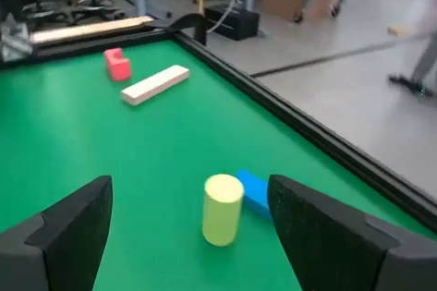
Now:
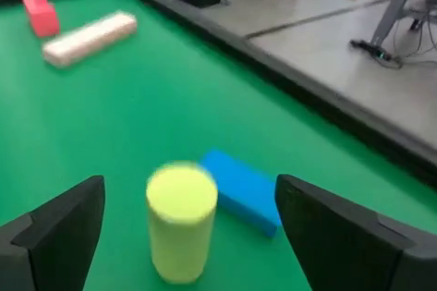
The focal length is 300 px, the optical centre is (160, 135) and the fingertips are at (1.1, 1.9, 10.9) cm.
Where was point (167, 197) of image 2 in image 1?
[215, 189]
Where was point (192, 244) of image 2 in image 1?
[227, 218]
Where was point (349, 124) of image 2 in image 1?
[354, 166]
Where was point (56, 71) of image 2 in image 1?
[130, 107]
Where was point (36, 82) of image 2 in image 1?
[117, 115]
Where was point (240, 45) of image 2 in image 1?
[268, 94]
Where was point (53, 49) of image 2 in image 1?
[128, 91]
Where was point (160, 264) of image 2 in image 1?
[205, 231]
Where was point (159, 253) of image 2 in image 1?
[206, 223]
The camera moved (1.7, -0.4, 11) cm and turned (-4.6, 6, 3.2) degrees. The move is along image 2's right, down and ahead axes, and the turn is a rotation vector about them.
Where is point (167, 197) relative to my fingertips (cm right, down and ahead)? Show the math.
Match in image 1: (215, 189)
Lens distortion: small
Corrected for the turn = (215, 189) rotated by (4.6, -6, -3.2) degrees = (185, 162)
Parallax in y = 162 - 197 = -35 px
Pixels from centre = 162 - 135 = 27 px
Depth = (focal length * move down - pixels from centre * move ahead) / parallax = (300 * (-0.4) - 27 * 11) / (-35) = (-120 - 297) / (-35) = -417 / (-35) = 11.9 cm
Right of the camera = (x - centre x) * depth / focal length = (167 - 160) * 11.9 / 300 = 0.3 cm
Down from the camera = (y - centre y) * depth / focal length = (197 - 135) * 11.9 / 300 = 2.5 cm
From the fingertips = (right, down, depth) - fingertips = (0.3, 2.5, 11.9) - (1.1, 1.9, 10.9) = (-0.8, 0.6, 1.0) cm
Between the fingers? maybe
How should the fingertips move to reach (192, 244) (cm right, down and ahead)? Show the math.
Match in image 1: (227, 218)
Lens distortion: small
Corrected for the turn = (227, 218) rotated by (4.6, -6, -3.2) degrees = (197, 188)
Parallax in y = 188 - 244 = -56 px
Pixels from centre = 188 - 135 = 53 px
Depth = (focal length * move down - pixels from centre * move ahead) / parallax = (300 * (-0.4) - 53 * 11) / (-56) = (-120 - 583) / (-56) = -703 / (-56) = 12.6 cm
Right of the camera = (x - centre x) * depth / focal length = (192 - 160) * 12.6 / 300 = 1.3 cm
Down from the camera = (y - centre y) * depth / focal length = (244 - 135) * 12.6 / 300 = 4.6 cm
From the fingertips = (right, down, depth) - fingertips = (1.3, 4.6, 12.6) - (1.1, 1.9, 10.9) = (0.2, 2.7, 1.7) cm
Between the fingers? no
